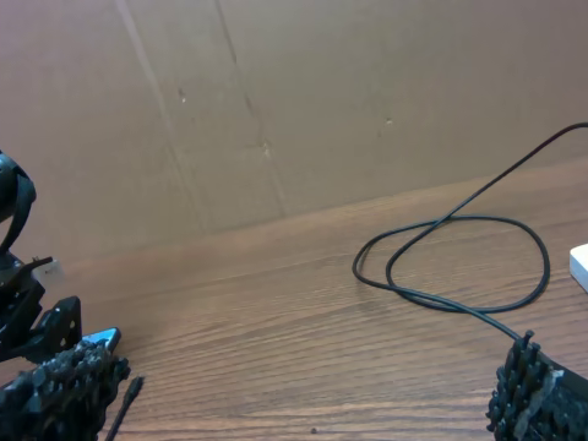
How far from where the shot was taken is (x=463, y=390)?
0.28 metres

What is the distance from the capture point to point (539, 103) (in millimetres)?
523

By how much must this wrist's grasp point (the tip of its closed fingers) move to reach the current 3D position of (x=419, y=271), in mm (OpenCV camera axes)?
(131, 20, 325)

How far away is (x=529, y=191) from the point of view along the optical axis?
0.49 metres

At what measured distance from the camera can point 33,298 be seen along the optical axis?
0.35 meters

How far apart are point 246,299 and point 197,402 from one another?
0.14m

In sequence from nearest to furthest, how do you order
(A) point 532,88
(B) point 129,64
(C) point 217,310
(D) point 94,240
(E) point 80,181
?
(C) point 217,310
(A) point 532,88
(B) point 129,64
(E) point 80,181
(D) point 94,240

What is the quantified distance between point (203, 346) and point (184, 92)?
14.95 inches

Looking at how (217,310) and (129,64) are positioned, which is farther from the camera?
(129,64)

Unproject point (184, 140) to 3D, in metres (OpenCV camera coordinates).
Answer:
(-0.173, -0.127, 0.636)

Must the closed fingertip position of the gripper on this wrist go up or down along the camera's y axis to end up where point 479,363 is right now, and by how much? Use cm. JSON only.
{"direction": "down", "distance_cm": 7.4}

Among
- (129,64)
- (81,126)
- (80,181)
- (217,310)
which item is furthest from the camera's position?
(80,181)

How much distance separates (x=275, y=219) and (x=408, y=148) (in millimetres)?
241

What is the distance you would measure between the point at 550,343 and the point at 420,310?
107 millimetres

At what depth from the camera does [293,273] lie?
0.49 meters

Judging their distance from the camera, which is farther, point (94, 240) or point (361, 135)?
point (94, 240)

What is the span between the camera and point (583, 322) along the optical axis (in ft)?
0.97

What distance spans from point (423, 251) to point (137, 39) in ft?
1.63

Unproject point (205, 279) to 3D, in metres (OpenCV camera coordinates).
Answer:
(-0.121, 0.081, 0.549)

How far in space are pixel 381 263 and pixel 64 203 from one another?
0.58 metres

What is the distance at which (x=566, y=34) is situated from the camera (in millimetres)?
485

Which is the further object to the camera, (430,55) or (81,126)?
(81,126)

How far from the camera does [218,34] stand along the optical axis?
1.843 ft

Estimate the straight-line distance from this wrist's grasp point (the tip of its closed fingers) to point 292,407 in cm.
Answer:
24.8

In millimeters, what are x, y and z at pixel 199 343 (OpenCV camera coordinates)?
(-100, 131, 426)

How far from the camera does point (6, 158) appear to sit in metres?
0.34

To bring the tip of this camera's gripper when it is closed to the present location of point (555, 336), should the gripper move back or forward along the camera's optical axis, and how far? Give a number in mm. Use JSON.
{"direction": "forward", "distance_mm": 200}
